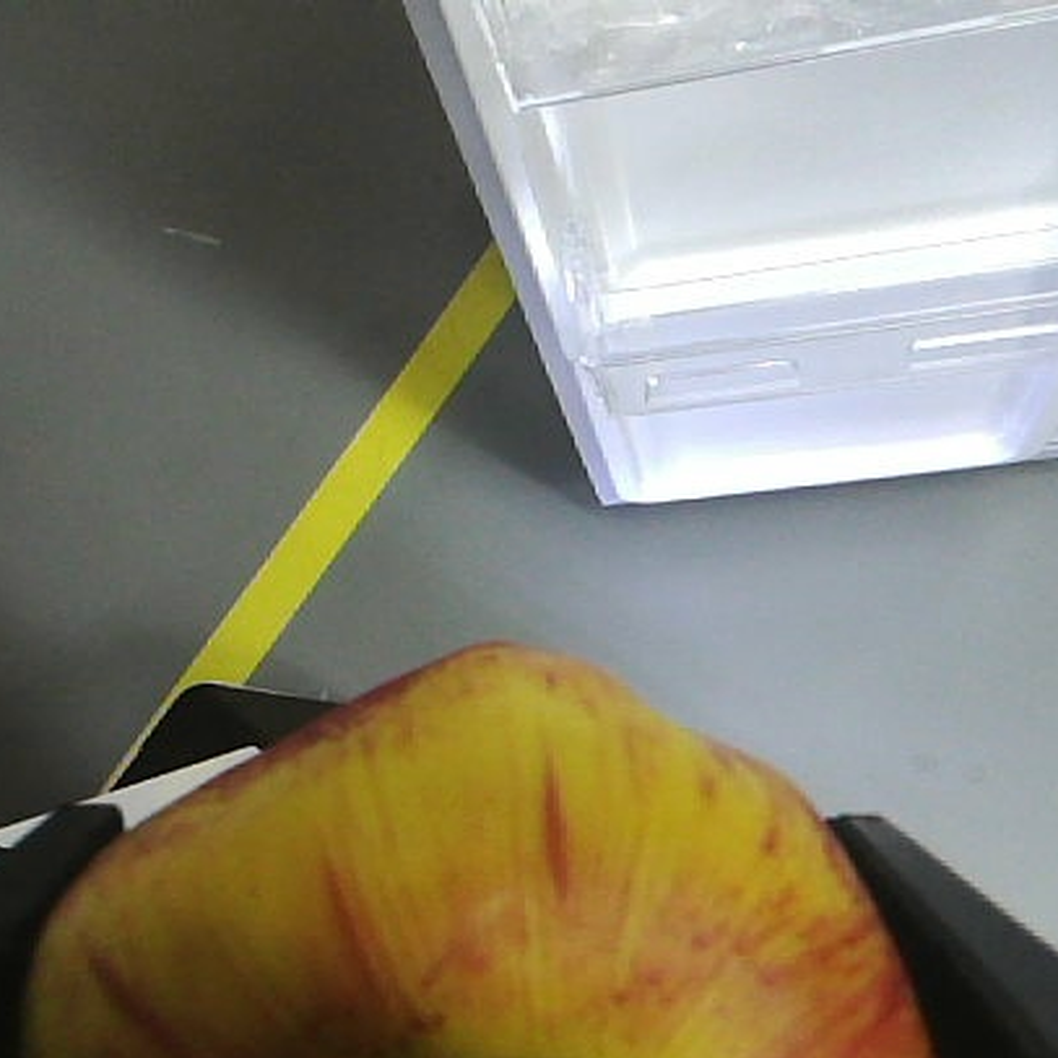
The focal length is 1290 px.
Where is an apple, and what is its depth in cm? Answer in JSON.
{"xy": [503, 963], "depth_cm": 8.4}
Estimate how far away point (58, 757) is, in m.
1.147
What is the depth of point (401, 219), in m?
1.255
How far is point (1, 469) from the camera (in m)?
1.261
